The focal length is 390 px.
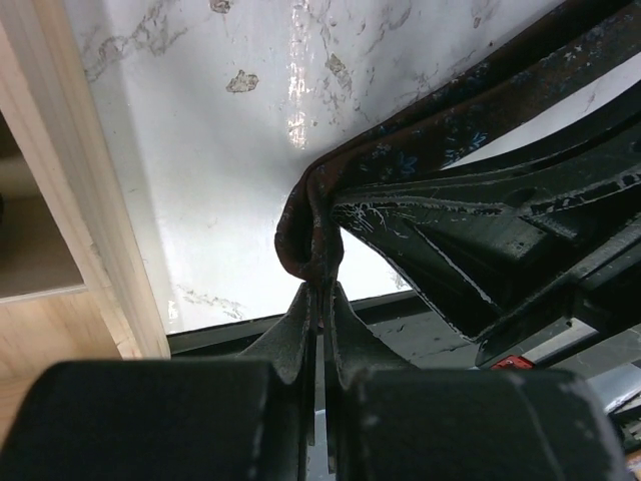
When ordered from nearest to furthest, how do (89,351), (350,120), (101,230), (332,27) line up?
(101,230)
(332,27)
(350,120)
(89,351)

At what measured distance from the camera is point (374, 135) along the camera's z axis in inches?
6.39

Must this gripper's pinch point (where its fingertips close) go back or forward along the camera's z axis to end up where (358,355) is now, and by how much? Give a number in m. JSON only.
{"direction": "back", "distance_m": 0.068}

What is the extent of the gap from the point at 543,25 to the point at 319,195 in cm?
10.9

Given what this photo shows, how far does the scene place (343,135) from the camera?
0.534ft

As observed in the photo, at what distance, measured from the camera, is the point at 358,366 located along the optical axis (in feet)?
0.24

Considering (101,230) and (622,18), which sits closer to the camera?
(101,230)

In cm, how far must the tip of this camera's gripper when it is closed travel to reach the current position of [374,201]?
4.0

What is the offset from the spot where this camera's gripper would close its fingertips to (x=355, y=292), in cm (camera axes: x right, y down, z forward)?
(1.9, 1.2, 9.5)

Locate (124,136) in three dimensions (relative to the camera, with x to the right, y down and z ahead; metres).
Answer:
(-0.070, -0.037, 0.135)

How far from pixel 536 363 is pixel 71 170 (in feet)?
0.49

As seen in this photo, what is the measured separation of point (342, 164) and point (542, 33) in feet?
0.31

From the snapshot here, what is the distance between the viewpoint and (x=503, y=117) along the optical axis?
0.528 ft

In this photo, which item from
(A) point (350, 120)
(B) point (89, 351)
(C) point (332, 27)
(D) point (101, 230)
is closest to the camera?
(D) point (101, 230)

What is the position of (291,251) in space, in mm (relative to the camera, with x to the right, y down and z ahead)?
(-13, 3, 153)

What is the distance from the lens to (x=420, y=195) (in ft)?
0.47

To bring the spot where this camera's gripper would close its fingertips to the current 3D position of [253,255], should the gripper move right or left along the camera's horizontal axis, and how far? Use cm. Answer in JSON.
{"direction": "left", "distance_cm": 3.4}

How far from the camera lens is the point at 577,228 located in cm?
11.0

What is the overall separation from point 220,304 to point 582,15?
0.21 meters

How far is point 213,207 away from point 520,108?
134 millimetres

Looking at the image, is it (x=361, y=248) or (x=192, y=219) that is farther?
(x=361, y=248)

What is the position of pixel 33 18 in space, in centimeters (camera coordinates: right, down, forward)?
(-6.1, -4.7, 8.1)

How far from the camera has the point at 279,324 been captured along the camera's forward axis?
0.10 meters

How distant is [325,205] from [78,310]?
12.1 cm

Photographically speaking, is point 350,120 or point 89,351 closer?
point 350,120

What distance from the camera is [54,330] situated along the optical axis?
0.18 meters

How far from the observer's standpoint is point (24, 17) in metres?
0.08
